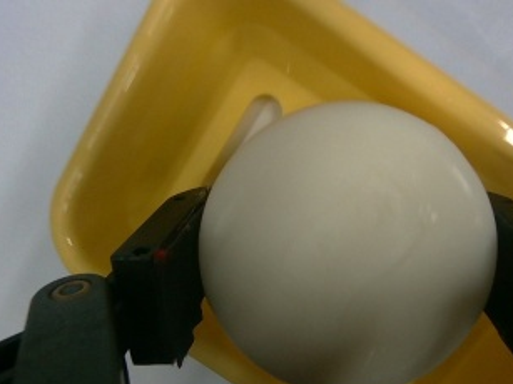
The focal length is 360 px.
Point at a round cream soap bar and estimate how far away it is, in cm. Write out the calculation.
Pixel: (346, 242)
Edges: (243, 352), (451, 144)
Size in the image = √((451 - 243)² + (352 - 144)²) = 294 px
Actual size ≈ 6.1 cm
Distance = focal length · actual size / size in the image = 360 · 6.1 / 294 = 7.5 cm
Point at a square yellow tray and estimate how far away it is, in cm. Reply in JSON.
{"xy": [221, 52], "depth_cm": 10.8}
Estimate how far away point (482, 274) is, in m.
0.07
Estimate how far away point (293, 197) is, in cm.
7.1
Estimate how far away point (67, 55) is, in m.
0.12
